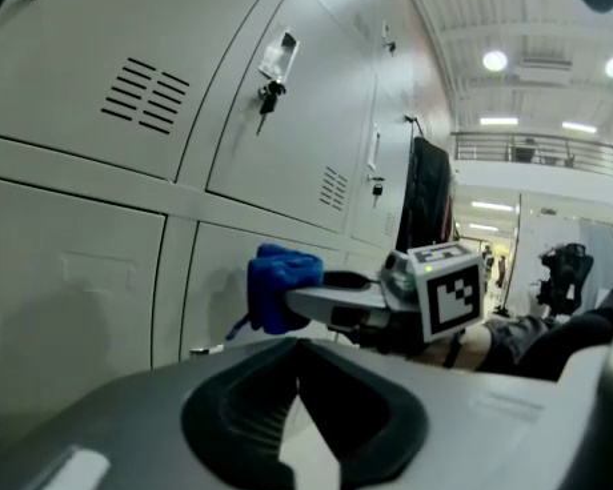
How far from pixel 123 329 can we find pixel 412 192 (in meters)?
1.40

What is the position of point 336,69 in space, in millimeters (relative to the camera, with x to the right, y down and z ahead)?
(60, -333, 310)

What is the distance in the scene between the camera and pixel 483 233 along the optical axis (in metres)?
3.08

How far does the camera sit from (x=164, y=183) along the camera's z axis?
0.16 meters

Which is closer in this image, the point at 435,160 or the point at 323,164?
the point at 323,164

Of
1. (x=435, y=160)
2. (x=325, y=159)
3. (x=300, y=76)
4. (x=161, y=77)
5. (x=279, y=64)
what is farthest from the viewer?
(x=435, y=160)

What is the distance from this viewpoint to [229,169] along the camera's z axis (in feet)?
0.67

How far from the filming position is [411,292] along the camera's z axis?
17.0 cm

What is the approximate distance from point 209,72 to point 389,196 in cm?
56.2

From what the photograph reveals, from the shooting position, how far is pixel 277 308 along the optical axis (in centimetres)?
18.9

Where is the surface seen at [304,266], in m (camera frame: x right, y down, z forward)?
(-0.002, 0.022, 0.196)

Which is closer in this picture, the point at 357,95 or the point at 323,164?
the point at 323,164

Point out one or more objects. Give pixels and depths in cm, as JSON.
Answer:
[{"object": "cloth", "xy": [280, 288], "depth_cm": 18.2}]

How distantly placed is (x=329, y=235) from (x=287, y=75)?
0.890 feet

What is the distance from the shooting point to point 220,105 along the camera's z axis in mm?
180

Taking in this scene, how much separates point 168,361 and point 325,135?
396mm

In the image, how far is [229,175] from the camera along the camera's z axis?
0.21m

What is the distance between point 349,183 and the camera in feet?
1.30
